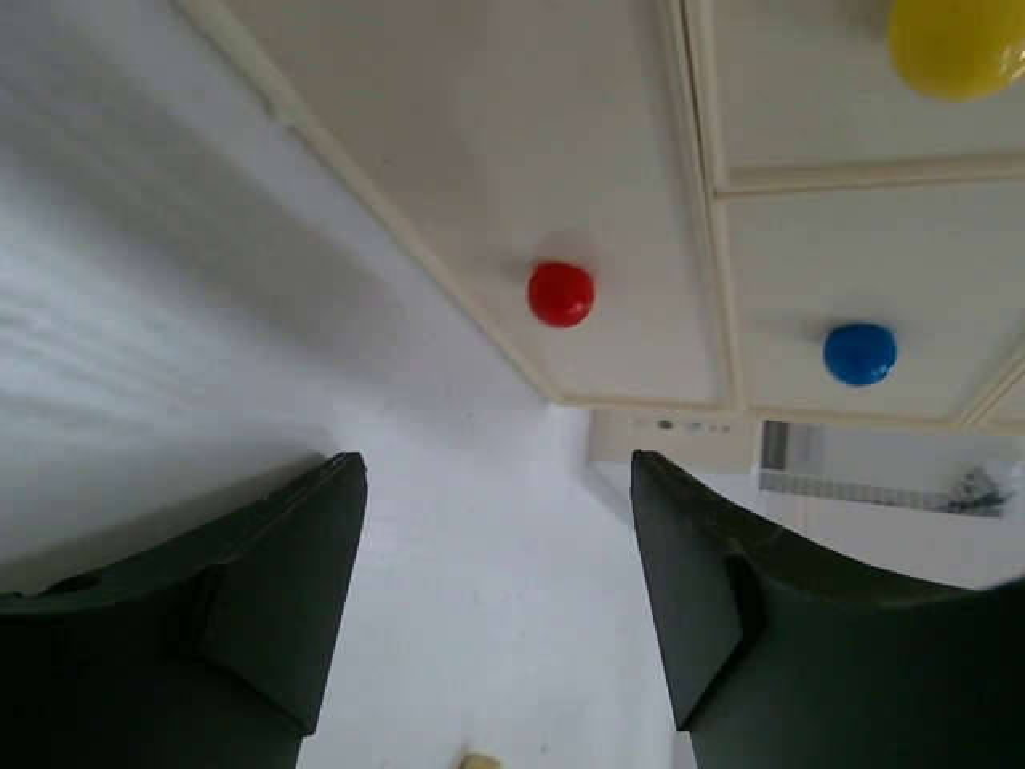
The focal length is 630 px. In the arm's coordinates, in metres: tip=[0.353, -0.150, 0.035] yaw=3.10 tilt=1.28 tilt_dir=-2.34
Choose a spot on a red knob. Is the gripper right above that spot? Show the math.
Red knob: pixel (561, 289)
Spot straight below the gripper: (376, 451)
Offset right in the picture ≈ 0.030 m
Offset up in the picture ≈ 0.042 m
Picture right, in the arm's axes = (cos(yaw), sin(yaw)) = (cos(3.10), sin(3.10)) = (-0.999, 0.042)
Picture up, in the arm's axes = (-sin(yaw), cos(yaw)) = (-0.042, -0.999)
Move = offset right · picture right + offset up · picture up = 0.030 · (-0.999, 0.042) + 0.042 · (-0.042, -0.999) = (-0.032, -0.041) m
New position = tip + move = (0.353, -0.150) + (-0.032, -0.041) = (0.321, -0.191) m
Length of the move = √((-0.032)² + (-0.041)²) = 0.052 m
Lined up (within 0.02 m)? 0.052 ≥ 0.02, so no
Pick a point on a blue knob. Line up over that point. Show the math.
Blue knob: pixel (859, 353)
Spot straight below the gripper: (376, 451)
Offset right in the picture ≈ 0.065 m
Offset up in the picture ≈ 0.024 m
Picture right, in the arm's axes = (cos(yaw), sin(yaw)) = (cos(3.10), sin(3.10)) = (-0.999, 0.042)
Picture up, in the arm's axes = (-sin(yaw), cos(yaw)) = (-0.042, -0.999)
Move = offset right · picture right + offset up · picture up = 0.065 · (-0.999, 0.042) + 0.024 · (-0.042, -0.999) = (-0.066, -0.021) m
New position = tip + move = (0.353, -0.150) + (-0.066, -0.021) = (0.287, -0.171) m
Length of the move = √((-0.066)² + (-0.021)²) = 0.069 m
Already lined up (within 0.02 m)? 0.069 ≥ 0.02, so no
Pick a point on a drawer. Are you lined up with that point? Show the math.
Drawer: pixel (920, 263)
Spot straight below the gripper: (376, 451)
Offset right in the picture ≈ 0.033 m
Offset up in the picture ≈ 0.045 m
Picture right, in the arm's axes = (cos(yaw), sin(yaw)) = (cos(3.10), sin(3.10)) = (-0.999, 0.042)
Picture up, in the arm's axes = (-sin(yaw), cos(yaw)) = (-0.042, -0.999)
Move = offset right · picture right + offset up · picture up = 0.033 · (-0.999, 0.042) + 0.045 · (-0.042, -0.999) = (-0.035, -0.044) m
New position = tip + move = (0.353, -0.150) + (-0.035, -0.044) = (0.318, -0.194) m
Length of the move = √((-0.035)² + (-0.044)²) = 0.056 m
Lined up (within 0.02 m)? 0.056 ≥ 0.02, so no
